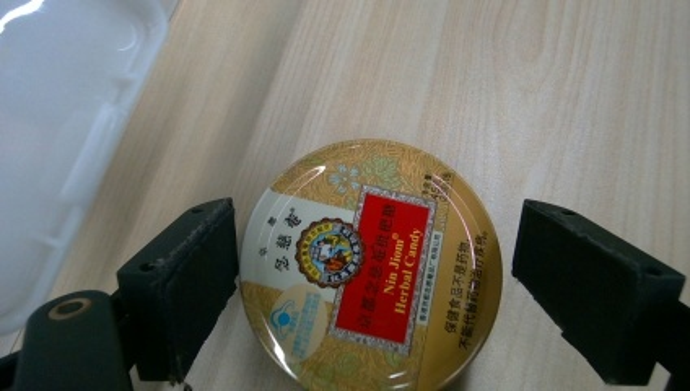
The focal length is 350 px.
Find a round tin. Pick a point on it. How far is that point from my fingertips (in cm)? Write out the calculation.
Where the fingertips would meet: pixel (375, 219), depth ≈ 11.4 cm
Round tin: pixel (371, 274), depth ≈ 9.3 cm
Forward = object depth - fingertip depth = 9.3 - 11.4 = -2.1 cm
Right of the fingertips ≈ -0.3 cm
Down from the fingertips ≈ 1.3 cm
Total distance = sqrt(forward^2 + right^2 + down^2) = sqrt((-2.1)^2 + (-0.3)^2 + 1.3^2) = 2.5 cm
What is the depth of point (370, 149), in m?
0.101
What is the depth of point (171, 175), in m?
0.122
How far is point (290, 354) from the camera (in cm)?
8.8
